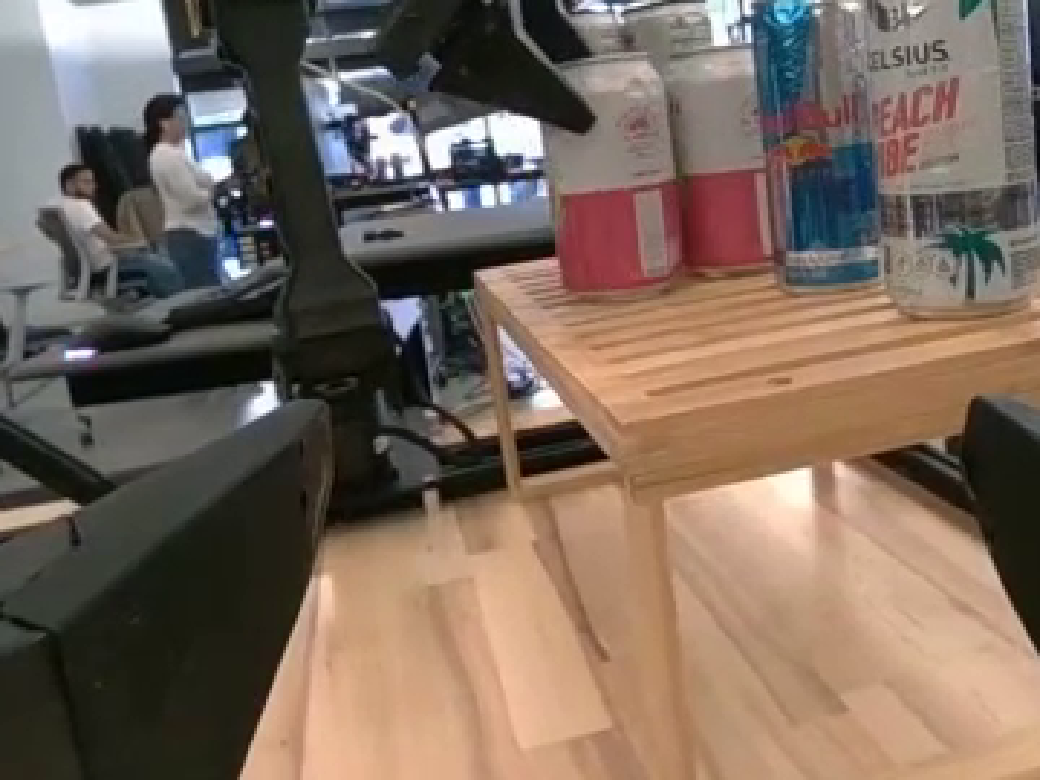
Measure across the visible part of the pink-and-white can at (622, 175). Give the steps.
True span: about 6.2 cm
Endpoints: (554, 183), (675, 169)
Span in the image = sqrt((675 - 554)^2 + (183 - 169)^2) = 122 px
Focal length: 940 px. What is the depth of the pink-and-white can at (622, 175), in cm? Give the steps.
Distance from the camera = focal length * true span / span in the image = 940 * 6.2 / 122 = 47.8 cm
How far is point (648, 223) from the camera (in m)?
0.48
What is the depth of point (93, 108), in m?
4.93
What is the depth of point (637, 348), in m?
0.37
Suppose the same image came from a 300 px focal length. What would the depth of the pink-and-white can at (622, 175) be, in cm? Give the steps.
Distance from the camera = focal length * true span / span in the image = 300 * 6.2 / 122 = 15.2 cm
